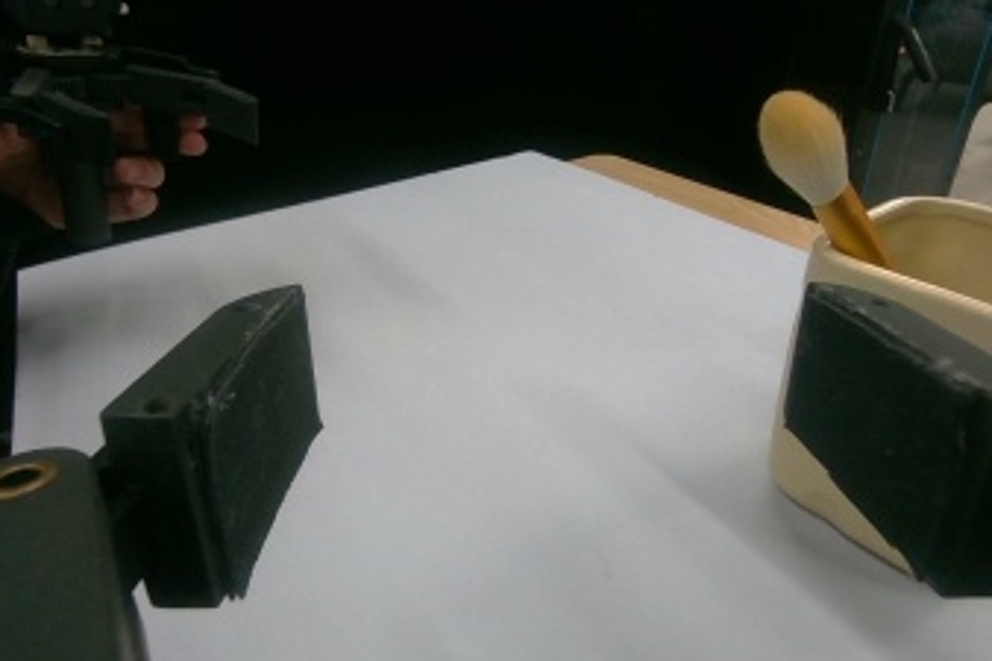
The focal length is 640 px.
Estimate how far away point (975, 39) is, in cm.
155.9
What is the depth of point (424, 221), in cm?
55.6
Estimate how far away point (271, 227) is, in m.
0.565
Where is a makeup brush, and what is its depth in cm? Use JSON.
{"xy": [799, 127], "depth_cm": 19.4}
